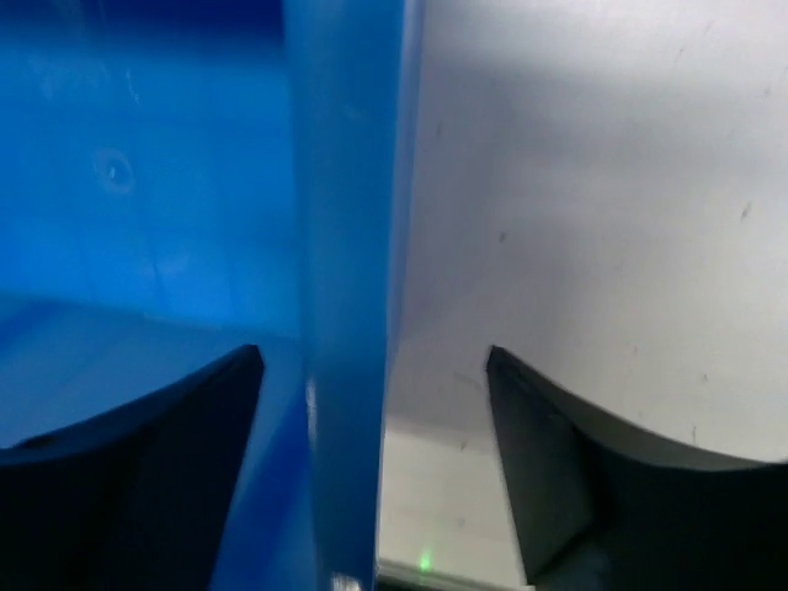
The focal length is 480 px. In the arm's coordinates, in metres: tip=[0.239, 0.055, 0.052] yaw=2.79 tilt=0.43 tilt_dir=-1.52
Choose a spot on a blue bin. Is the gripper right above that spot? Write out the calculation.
Blue bin: pixel (206, 154)
Going straight down, the gripper lands at: (396, 298)
Gap right in the picture ≈ -0.069 m
Gap up in the picture ≈ 0.050 m
Picture right, in the arm's axes = (cos(yaw), sin(yaw)) = (cos(2.79), sin(2.79)) = (-0.939, 0.344)
Picture up, in the arm's axes = (-sin(yaw), cos(yaw)) = (-0.344, -0.939)
Move = gap right * picture right + gap up * picture up = -0.069 * (-0.939, 0.344) + 0.050 * (-0.344, -0.939) = (0.048, -0.071) m
New position = tip + move = (0.239, 0.055) + (0.048, -0.071) = (0.287, -0.016) m
Length of the move = sqrt(0.048^2 + (-0.071)^2) = 0.086 m
Lined up (within 0.02 m)? 0.086 >= 0.02, so no
